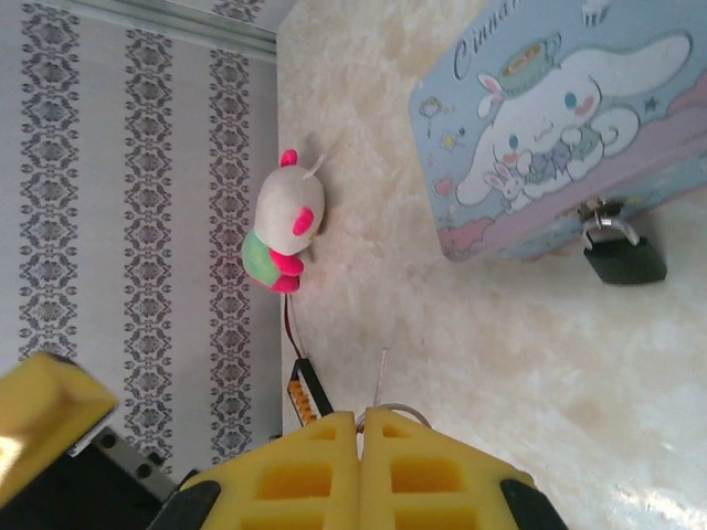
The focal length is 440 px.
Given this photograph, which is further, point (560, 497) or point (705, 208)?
point (560, 497)

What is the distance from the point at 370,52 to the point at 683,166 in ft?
1.280

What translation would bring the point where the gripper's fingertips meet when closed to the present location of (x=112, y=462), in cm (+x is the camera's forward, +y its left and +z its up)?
(8.6, 10.2, -4.5)

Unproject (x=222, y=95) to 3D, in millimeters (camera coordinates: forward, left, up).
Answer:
(774, 235, 312)

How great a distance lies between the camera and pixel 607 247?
231 mm

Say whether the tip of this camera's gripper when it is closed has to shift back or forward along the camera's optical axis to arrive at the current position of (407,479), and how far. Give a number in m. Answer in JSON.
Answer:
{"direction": "back", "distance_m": 0.021}

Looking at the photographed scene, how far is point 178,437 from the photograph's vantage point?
71.2 cm

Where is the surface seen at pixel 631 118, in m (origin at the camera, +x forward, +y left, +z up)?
(0.176, -0.114, 0.062)

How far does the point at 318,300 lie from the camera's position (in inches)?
24.03

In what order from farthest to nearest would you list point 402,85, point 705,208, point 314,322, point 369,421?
1. point 314,322
2. point 402,85
3. point 705,208
4. point 369,421

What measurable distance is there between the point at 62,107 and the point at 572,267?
0.734 m

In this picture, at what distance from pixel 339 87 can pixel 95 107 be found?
0.403 metres

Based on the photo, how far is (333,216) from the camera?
1.880ft

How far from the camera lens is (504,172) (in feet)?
0.768

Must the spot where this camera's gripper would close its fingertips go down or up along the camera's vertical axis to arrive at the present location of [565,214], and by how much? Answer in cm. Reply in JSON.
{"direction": "up", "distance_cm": 6.2}

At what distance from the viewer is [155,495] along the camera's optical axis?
0.182 metres

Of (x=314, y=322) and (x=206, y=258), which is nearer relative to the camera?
(x=314, y=322)

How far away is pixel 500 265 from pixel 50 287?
2.091 feet

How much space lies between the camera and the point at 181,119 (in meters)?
0.738

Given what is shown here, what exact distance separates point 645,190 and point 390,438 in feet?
0.650

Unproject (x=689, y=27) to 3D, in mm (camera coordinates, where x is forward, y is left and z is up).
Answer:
(158, -123, 89)

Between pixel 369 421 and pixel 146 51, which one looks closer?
pixel 369 421

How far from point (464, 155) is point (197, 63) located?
667 mm

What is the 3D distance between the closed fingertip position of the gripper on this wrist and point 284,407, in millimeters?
674

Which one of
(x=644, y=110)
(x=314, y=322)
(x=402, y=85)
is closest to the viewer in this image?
(x=644, y=110)

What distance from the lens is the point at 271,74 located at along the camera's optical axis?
81.9cm

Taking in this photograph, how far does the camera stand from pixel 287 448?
7.3cm
